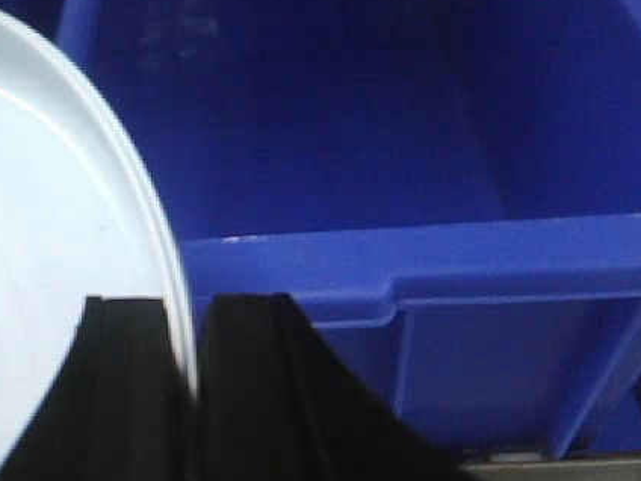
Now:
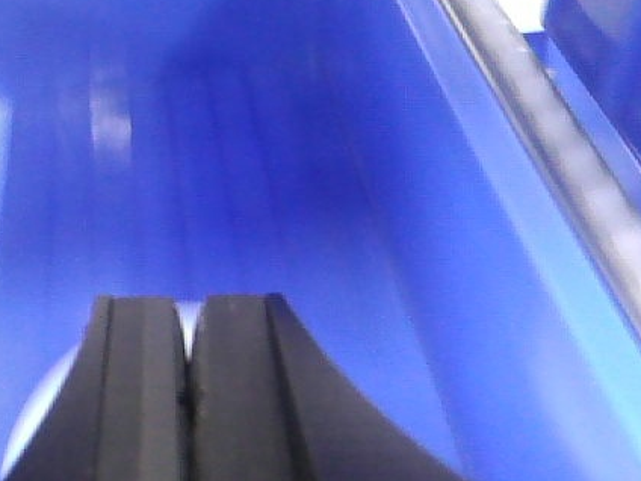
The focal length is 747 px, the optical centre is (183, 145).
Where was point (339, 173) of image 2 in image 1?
[417, 24]
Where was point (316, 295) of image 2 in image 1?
[388, 119]
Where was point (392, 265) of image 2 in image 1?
[463, 95]
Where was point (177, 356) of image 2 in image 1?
on the gripper
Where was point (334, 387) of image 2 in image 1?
on the gripper
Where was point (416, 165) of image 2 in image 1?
out of view
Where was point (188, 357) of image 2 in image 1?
on the gripper
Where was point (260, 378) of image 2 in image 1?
on the gripper
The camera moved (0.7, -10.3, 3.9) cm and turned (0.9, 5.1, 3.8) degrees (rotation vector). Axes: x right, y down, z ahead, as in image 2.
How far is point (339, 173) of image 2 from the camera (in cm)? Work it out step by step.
In image 1: (417, 24)
Lens distortion: small
Corrected for the turn = (417, 24) rotated by (-0.9, -5.1, -3.8) degrees = (337, 26)
Disparity in y = 26 - 173 = -147 px
Pixels from centre = 26 - 145 = -119 px
Depth = (focal length × move down - pixels from centre × move ahead) / disparity = (747 × (-10.3) - (-119) × 3.9) / (-147) = (-7694.1 - (-464.1)) / (-147) = -7230 / (-147) = 49.2 cm
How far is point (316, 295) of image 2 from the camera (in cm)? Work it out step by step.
In image 1: (388, 119)
Lens distortion: small
Corrected for the turn = (388, 119) rotated by (-0.9, -5.1, -3.8) degrees = (316, 120)
Disparity in y = 120 - 295 = -175 px
Pixels from centre = 120 - 145 = -25 px
Depth = (focal length × move down - pixels from centre × move ahead) / disparity = (747 × (-10.3) - (-25) × 3.9) / (-175) = (-7694.1 - (-97.5)) / (-175) = -7596.6 / (-175) = 43.4 cm
